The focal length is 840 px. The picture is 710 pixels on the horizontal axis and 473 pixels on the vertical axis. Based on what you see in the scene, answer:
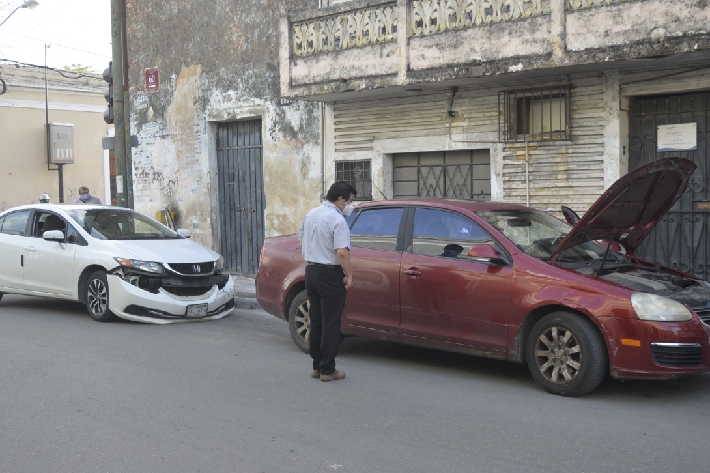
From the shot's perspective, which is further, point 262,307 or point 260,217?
point 260,217

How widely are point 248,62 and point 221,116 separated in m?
1.23

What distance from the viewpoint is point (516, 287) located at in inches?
273

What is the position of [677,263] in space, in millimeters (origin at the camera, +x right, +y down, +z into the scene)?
(4147, 349, 10933)

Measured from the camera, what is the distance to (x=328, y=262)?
711 cm

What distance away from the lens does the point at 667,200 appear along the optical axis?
24.7ft

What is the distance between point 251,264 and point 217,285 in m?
5.68

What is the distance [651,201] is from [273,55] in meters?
9.58

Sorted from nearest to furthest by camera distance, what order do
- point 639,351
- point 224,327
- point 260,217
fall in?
point 639,351
point 224,327
point 260,217

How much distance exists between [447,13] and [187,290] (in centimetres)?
527

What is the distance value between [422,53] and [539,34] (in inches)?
74.8

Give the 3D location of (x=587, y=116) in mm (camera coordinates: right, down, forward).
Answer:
(3153, -1618, 11511)

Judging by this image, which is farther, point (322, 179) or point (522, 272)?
point (322, 179)

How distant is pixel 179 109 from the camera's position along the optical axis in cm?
1742

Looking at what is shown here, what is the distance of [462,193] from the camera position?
13223 mm

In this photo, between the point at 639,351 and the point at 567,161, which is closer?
the point at 639,351

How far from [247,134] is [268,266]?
8.00 m

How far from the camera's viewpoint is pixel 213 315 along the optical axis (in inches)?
428

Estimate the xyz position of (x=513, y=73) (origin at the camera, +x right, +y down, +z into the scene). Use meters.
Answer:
(2.12, -2.18, 11.34)

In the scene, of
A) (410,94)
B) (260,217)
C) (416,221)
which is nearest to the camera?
(416,221)

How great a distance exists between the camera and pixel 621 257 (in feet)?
25.1

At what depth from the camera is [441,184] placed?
531 inches

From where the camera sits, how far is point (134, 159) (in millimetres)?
18518
